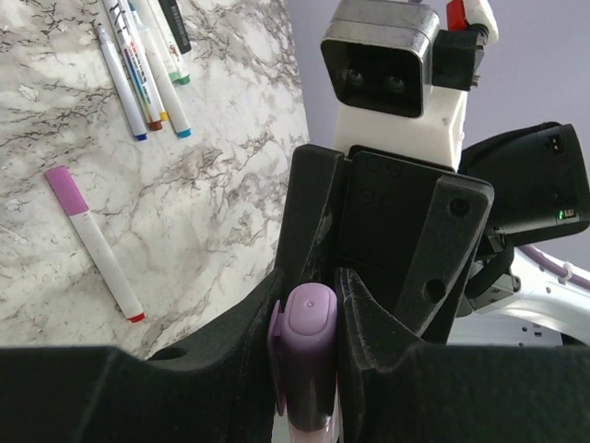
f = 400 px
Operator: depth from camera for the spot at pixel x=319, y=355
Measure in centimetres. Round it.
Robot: The spot at pixel x=319, y=355 sits about 10 centimetres away.
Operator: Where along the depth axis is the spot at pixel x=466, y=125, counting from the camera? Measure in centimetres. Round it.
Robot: I'd estimate 64 centimetres.
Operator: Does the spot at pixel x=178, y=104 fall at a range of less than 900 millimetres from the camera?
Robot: yes
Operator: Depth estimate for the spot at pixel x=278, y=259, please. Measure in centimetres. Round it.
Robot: The spot at pixel x=278, y=259 sits about 17 centimetres away.
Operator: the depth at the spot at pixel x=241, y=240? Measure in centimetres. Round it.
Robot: Estimated at 47 centimetres.
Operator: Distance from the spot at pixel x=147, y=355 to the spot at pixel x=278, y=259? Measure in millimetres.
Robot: Straight line: 208 millimetres.
